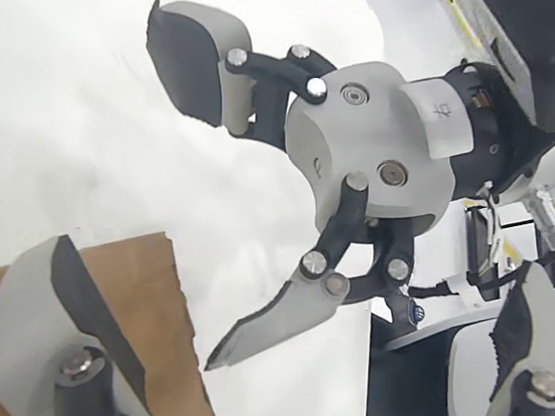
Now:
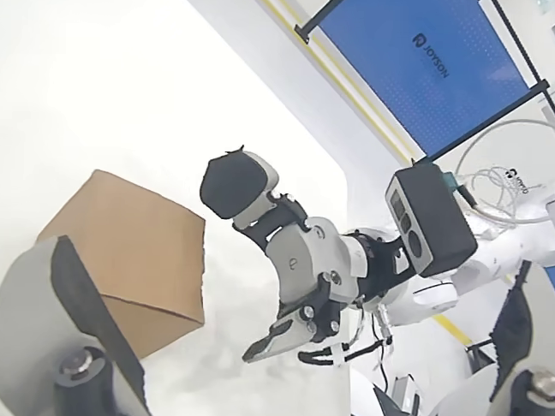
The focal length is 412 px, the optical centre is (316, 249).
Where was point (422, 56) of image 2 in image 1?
out of view
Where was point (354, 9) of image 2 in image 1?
out of view
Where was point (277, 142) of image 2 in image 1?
out of view
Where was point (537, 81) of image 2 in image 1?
out of view
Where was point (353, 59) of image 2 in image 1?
out of view
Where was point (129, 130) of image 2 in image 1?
out of view
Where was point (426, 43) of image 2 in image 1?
out of view
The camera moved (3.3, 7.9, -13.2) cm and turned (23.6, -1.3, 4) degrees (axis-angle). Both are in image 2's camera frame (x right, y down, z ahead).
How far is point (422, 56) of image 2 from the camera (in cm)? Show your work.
Match in image 1: out of view, so can't triangulate
Depth: about 290.3 cm
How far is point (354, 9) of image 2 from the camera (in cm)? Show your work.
Match in image 1: out of view, so can't triangulate
Depth: about 274.9 cm
